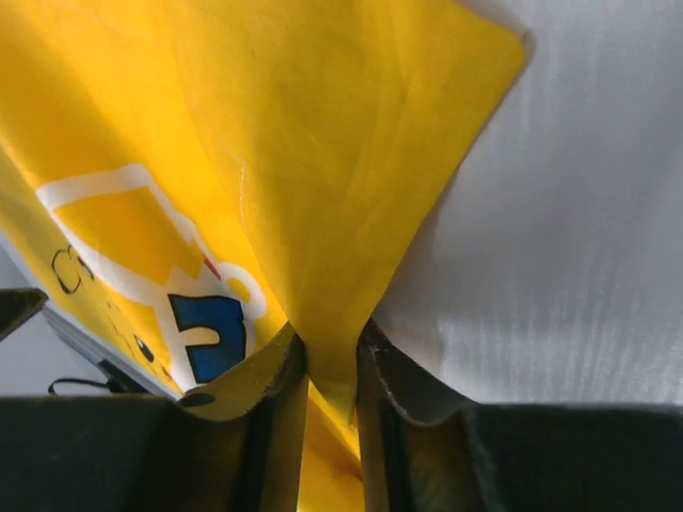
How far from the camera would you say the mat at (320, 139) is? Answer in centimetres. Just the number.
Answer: 10.8
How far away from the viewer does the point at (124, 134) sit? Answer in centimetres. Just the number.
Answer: 16.7
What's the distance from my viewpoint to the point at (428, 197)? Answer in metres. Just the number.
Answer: 0.101
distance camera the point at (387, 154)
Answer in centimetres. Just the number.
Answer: 10.0
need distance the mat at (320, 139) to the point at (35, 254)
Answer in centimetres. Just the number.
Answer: 42.6
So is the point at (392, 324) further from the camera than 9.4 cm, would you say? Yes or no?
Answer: Yes
